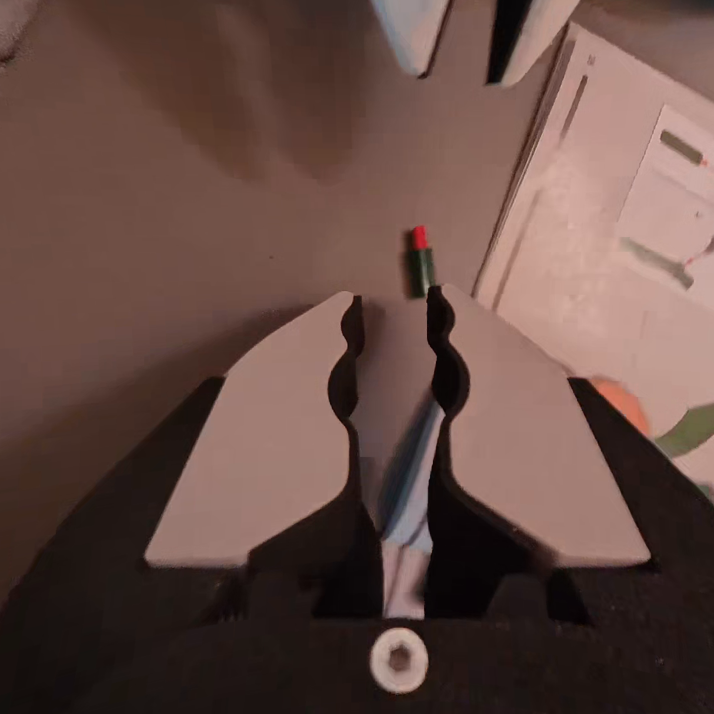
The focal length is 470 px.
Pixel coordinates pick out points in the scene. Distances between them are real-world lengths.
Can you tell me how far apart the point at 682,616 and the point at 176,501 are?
0.07 meters

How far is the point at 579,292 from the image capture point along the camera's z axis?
16.8 cm

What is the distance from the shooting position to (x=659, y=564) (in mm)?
60

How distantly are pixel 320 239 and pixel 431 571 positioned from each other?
0.391 feet

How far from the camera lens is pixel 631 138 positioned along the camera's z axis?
0.550 feet

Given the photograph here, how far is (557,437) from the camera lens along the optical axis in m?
0.08

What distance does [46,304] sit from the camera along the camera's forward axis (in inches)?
5.92

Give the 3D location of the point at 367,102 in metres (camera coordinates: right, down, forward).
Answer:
(0.004, -0.087, 0.158)

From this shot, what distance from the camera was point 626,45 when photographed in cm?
16.6

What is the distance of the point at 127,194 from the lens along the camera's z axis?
151 mm

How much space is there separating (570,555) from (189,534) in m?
0.05

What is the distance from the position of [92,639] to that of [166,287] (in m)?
0.11

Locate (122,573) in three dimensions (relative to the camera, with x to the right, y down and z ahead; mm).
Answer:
(-29, 27, 65)

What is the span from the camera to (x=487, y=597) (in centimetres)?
16.1

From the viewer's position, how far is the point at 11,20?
0.14m

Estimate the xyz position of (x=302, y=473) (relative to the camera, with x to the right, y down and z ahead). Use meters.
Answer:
(-0.008, 0.018, 0.076)
